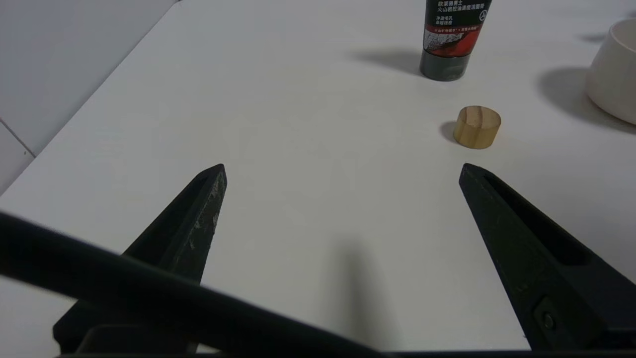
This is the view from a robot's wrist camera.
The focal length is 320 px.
pixel of the white counter	<308, 148>
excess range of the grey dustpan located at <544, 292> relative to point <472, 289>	Not in view.
depth reading for point <94, 122>	307 millimetres.
